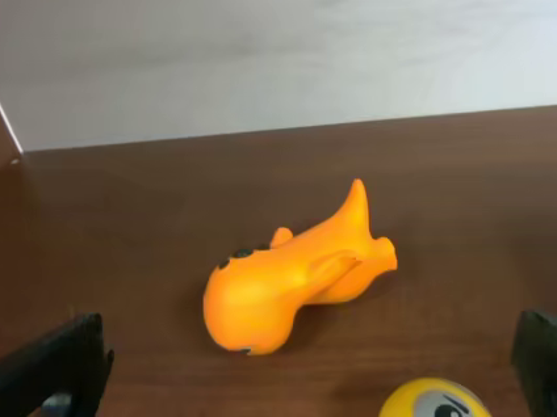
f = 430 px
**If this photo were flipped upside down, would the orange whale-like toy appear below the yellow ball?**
yes

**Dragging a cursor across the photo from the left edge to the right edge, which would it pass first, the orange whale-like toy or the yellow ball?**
the orange whale-like toy

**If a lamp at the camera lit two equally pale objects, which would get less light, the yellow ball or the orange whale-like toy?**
the orange whale-like toy

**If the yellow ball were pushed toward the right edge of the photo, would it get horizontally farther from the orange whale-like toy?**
yes

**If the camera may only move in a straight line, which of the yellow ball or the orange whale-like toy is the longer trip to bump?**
the orange whale-like toy

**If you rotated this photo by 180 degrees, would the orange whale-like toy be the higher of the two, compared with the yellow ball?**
no

